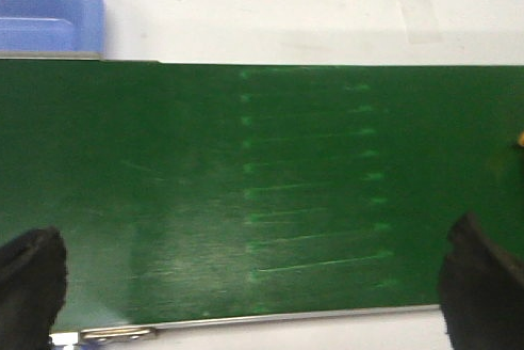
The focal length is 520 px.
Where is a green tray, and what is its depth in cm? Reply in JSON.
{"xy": [207, 191], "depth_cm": 28.7}
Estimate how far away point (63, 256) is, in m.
0.102
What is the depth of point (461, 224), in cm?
9.6
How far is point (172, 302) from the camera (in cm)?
26.1
